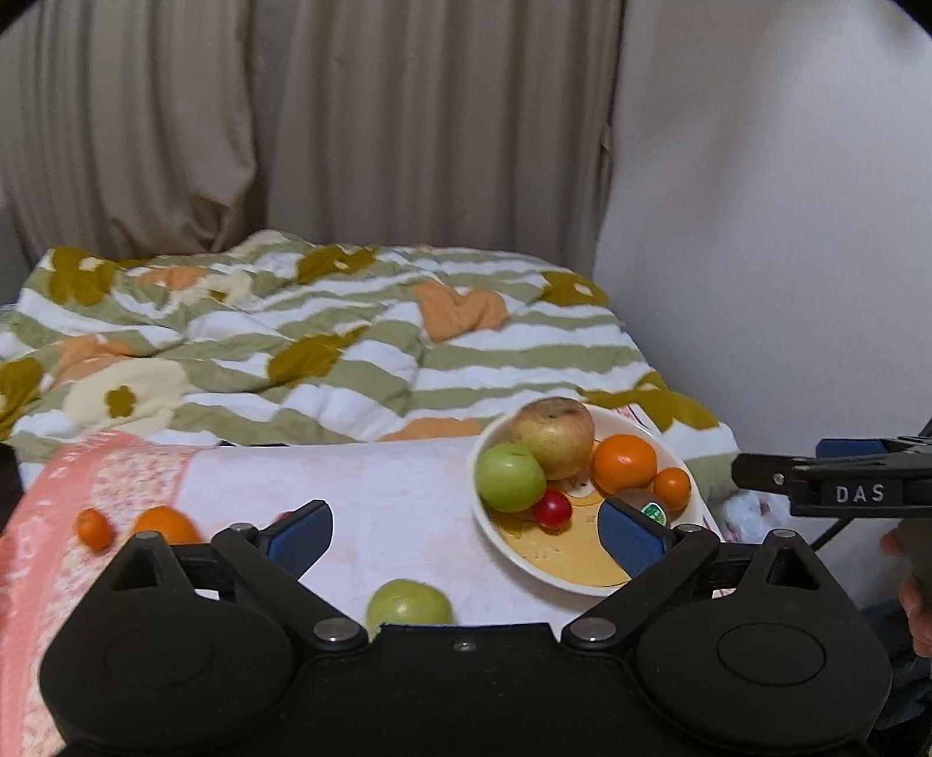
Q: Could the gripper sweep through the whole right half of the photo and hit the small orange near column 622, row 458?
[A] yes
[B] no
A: [A]
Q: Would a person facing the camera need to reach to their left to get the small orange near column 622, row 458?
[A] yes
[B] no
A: [A]
